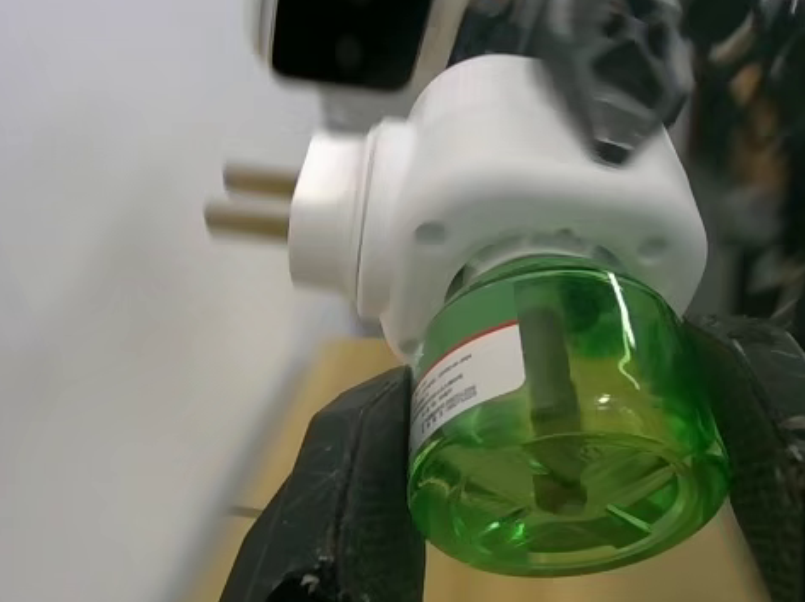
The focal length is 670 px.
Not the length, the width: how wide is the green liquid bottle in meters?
Approximately 0.038 m
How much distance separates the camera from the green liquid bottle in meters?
Approximately 0.079 m
